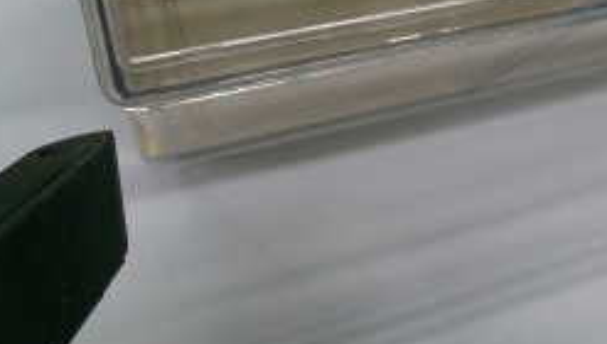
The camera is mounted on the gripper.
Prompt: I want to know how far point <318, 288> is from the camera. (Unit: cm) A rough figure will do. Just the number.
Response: 18

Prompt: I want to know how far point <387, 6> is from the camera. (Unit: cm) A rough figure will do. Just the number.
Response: 25

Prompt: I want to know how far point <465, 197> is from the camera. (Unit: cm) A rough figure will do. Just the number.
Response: 19

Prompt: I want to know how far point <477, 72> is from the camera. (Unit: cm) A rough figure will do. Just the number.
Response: 20

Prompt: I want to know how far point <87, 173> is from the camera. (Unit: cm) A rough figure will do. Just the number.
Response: 8

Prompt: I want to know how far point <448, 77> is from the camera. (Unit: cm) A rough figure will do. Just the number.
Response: 20

